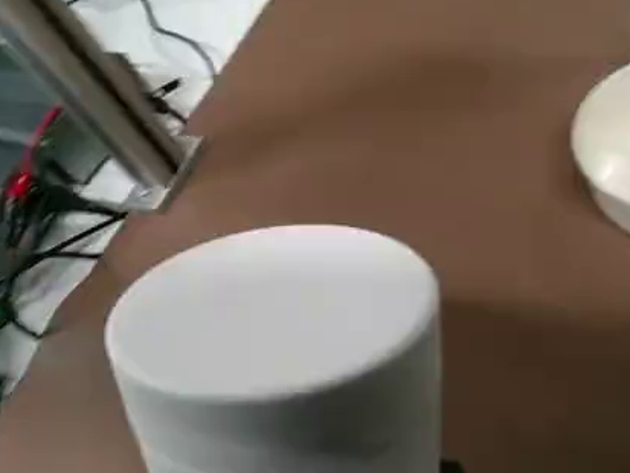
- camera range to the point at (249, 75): 56.9 cm.
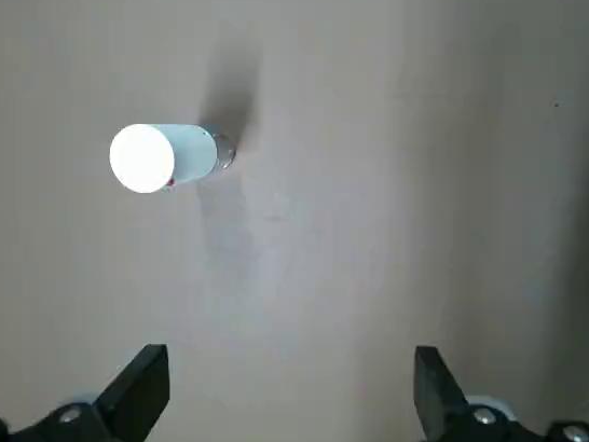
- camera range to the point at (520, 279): 51.5 cm.
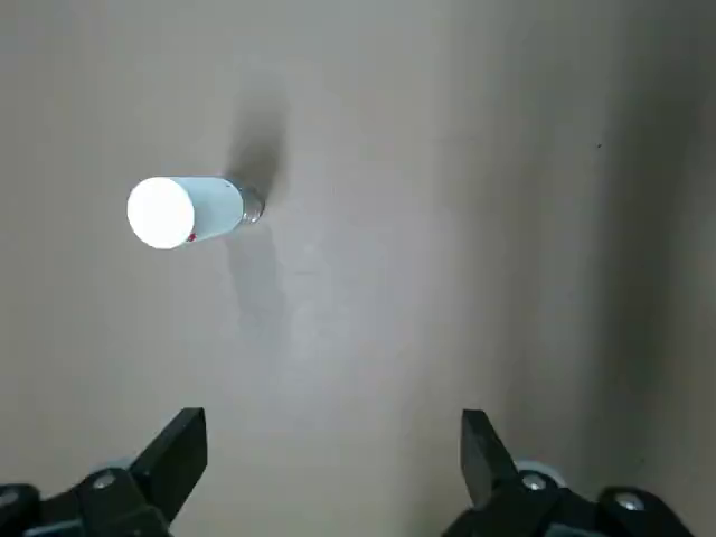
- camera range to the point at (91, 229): 55.8 cm.
